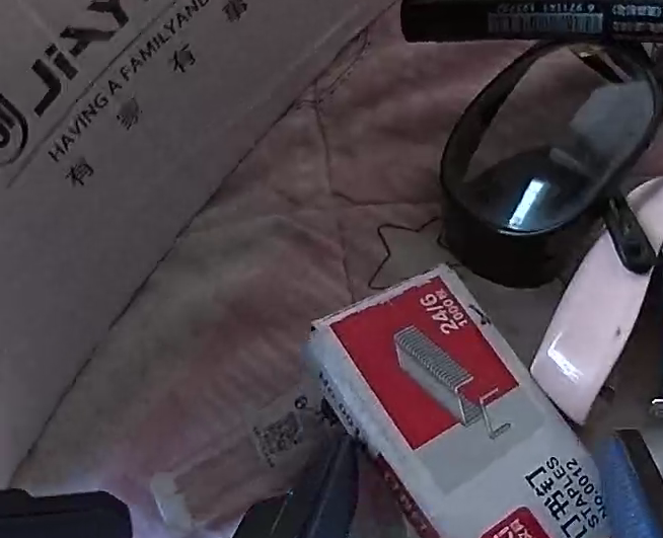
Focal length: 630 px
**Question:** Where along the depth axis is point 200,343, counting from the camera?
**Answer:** About 6.9 in from the camera.

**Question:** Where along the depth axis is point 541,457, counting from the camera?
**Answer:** About 4.2 in from the camera.

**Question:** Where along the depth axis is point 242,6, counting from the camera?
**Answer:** About 6.4 in from the camera.

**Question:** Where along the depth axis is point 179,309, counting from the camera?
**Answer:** About 7.3 in from the camera.

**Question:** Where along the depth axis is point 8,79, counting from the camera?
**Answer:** About 5.1 in from the camera.

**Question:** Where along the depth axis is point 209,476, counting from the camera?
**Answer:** About 6.2 in from the camera.

